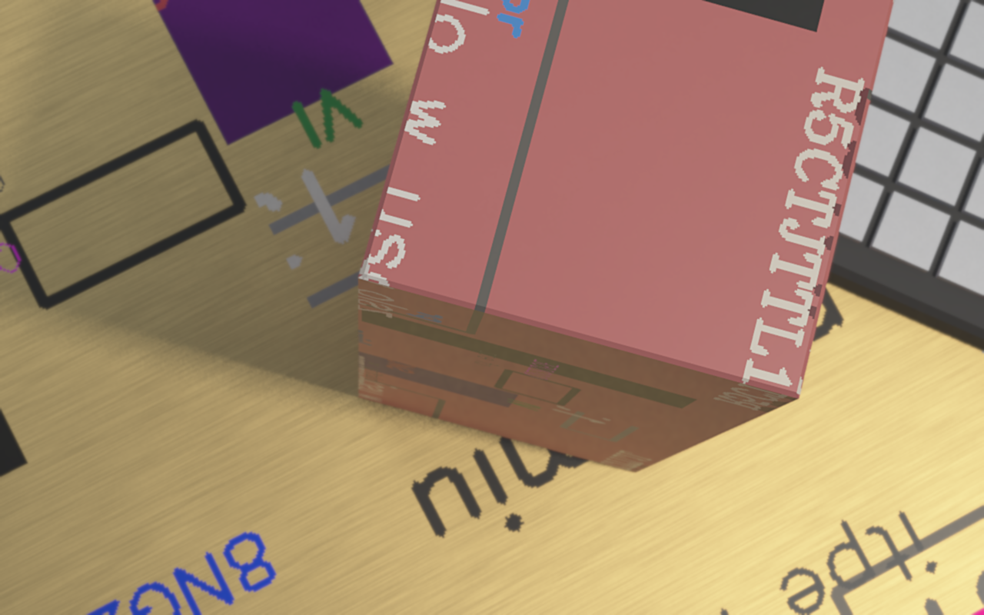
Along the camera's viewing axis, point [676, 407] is 0.36m out.
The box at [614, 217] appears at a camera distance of 0.31m.
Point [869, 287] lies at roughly 0.49m from the camera.
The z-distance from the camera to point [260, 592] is 0.48m.
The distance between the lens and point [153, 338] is 0.49m.
